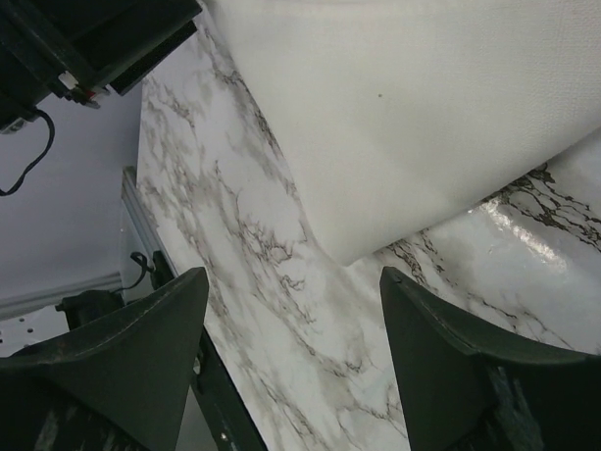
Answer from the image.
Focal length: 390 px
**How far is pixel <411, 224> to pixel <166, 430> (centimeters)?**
14.7 centimeters

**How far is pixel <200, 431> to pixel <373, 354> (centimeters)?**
43.0 centimeters

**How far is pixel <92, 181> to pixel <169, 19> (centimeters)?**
54.1 centimeters

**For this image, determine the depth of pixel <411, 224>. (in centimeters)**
20.2 centimeters

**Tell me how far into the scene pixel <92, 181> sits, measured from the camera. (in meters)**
0.685 meters

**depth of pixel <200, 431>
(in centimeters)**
57.3 centimeters

